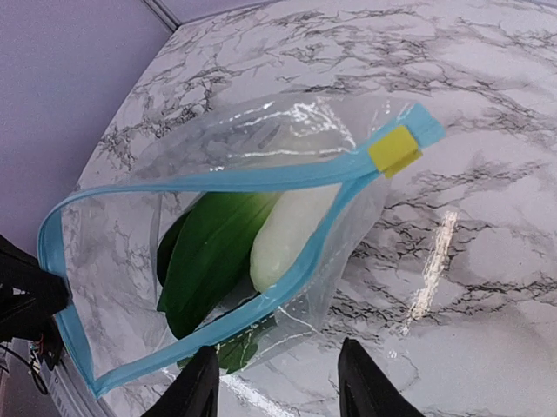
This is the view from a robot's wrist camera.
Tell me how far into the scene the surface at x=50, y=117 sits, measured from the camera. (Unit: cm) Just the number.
52.6
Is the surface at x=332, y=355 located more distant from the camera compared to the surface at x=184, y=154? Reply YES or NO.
NO
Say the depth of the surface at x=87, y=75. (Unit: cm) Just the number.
57.5
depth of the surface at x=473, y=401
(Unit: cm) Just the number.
14.8
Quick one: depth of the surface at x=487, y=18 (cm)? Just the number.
25.7
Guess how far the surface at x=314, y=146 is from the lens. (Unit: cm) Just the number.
30.1
